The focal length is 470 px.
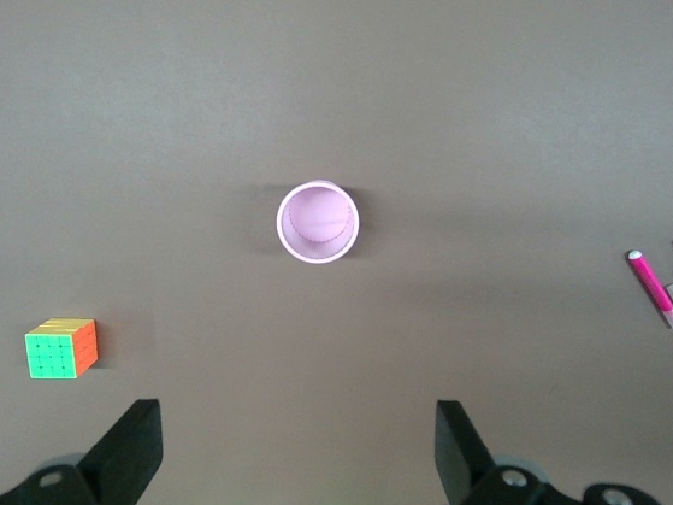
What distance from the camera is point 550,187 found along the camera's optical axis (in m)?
0.605

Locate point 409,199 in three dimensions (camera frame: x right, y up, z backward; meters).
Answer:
(0.094, 0.068, -0.605)

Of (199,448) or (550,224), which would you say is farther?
(199,448)

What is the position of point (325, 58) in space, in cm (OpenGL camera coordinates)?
(-1.3, 23.6, -56.7)

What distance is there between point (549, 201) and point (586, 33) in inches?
8.11

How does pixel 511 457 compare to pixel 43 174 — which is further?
pixel 511 457

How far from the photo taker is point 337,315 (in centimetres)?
63.5

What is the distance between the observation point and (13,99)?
57.0cm

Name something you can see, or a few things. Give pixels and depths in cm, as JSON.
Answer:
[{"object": "pink cup", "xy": [318, 222], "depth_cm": 60.3}]

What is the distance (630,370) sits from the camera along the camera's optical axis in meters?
0.659

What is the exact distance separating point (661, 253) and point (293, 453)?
578 millimetres

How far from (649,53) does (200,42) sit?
1.797 ft

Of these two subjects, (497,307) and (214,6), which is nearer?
(214,6)

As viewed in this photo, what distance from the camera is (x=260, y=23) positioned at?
1.830 ft

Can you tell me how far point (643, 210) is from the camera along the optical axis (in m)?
0.613

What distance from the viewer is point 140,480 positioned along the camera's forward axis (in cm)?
13.2

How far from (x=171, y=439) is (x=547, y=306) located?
56.3 cm

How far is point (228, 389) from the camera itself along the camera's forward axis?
0.654 meters
